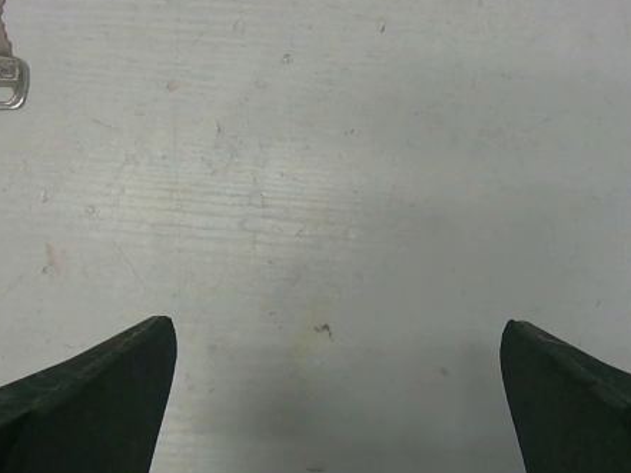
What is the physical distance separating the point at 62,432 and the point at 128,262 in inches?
4.77

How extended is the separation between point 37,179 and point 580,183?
0.200 m

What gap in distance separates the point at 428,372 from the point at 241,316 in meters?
0.070

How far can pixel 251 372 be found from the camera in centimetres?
20.1

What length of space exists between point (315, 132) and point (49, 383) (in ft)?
0.448

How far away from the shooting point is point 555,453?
108 millimetres

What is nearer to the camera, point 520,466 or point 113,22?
point 520,466

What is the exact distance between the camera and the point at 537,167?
0.676 ft

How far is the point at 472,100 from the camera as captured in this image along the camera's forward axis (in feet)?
0.687

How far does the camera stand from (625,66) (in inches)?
8.24

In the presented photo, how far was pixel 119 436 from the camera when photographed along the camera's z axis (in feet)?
0.371

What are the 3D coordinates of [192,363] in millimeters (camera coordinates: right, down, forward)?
(-44, 46, 202)

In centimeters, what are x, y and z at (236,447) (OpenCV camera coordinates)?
(-2.8, 7.5, 19.9)

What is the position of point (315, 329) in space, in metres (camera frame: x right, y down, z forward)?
(0.000, 0.034, 0.202)

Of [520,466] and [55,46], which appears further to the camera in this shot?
[55,46]

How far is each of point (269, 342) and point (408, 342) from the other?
50 mm

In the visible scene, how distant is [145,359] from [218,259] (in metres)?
0.080

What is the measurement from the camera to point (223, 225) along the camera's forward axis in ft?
0.680

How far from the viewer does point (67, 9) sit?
218 mm

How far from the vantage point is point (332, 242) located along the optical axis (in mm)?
205
